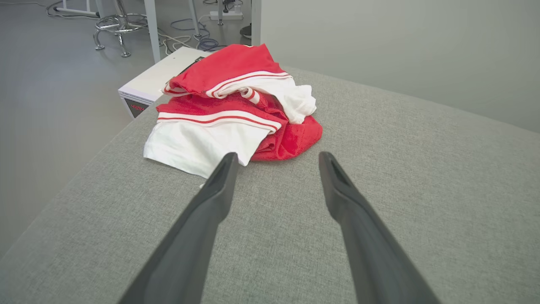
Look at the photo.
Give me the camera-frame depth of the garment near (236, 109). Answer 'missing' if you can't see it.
Approx. 231 millimeters.
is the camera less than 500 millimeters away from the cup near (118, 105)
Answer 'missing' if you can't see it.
missing
